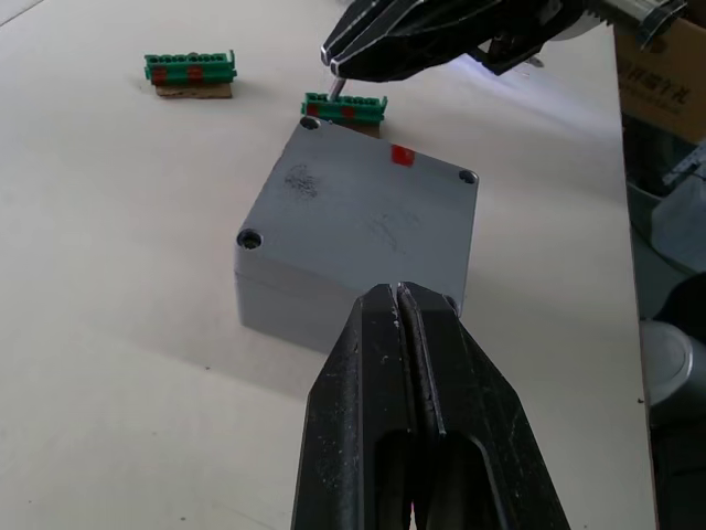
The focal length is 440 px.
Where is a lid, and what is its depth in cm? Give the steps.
Location: (360, 210)
Edges: (260, 193), (468, 259)
Size in the image = √((468 - 260)² + (259 - 193)²) = 218 px
Actual size ≈ 7.6 cm
Distance from the camera = focal length × actual size / size in the image = 440 × 7.6 / 218 = 15.3 cm
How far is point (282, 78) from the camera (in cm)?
27.6
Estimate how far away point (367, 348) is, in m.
0.068
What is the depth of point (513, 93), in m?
0.320
